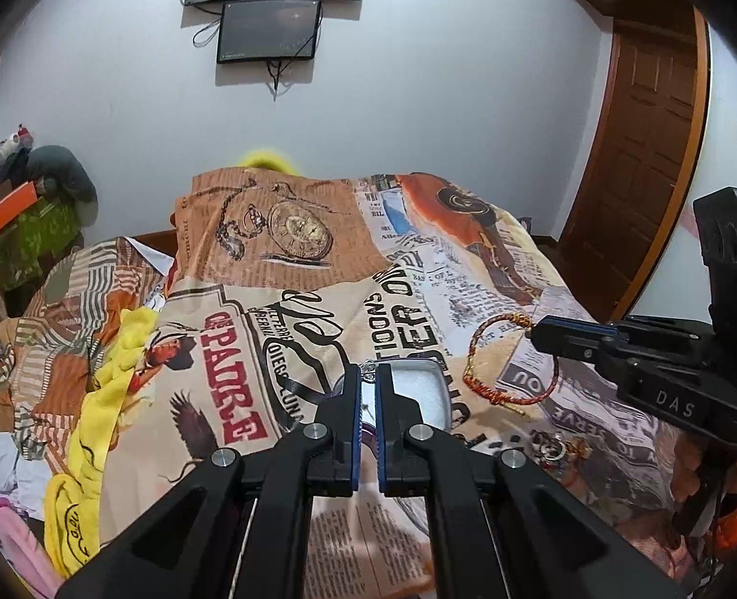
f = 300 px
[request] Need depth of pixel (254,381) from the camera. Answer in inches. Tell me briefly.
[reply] I'd say 9.7in.
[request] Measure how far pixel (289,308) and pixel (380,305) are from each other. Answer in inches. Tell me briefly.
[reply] I'd say 4.4in.
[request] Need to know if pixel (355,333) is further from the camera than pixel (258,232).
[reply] No
